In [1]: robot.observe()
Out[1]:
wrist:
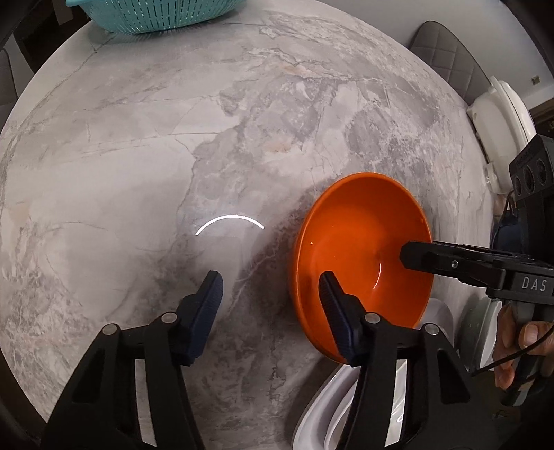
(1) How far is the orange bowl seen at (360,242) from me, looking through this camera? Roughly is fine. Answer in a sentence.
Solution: From the lens, the orange bowl seen at (360,242) is about 146 mm away.
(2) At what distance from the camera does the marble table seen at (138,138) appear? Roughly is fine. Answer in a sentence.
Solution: By my estimate, the marble table seen at (138,138) is 125 mm from the camera.
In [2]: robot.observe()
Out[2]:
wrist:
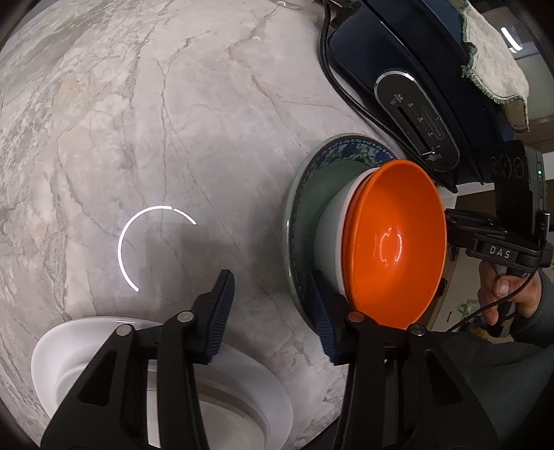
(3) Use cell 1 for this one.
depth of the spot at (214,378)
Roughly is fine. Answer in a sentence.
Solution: Seen from the camera, the spot at (214,378) lies at a depth of 118 mm.
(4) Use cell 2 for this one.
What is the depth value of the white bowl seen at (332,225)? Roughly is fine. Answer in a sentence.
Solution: The white bowl seen at (332,225) has a depth from the camera of 104 mm.
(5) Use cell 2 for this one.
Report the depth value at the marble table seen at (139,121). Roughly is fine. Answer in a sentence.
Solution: From where the picture was taken, the marble table seen at (139,121) is about 121 mm away.
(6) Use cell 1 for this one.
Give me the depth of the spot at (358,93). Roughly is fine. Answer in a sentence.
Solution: The scene depth at the spot at (358,93) is 181 mm.
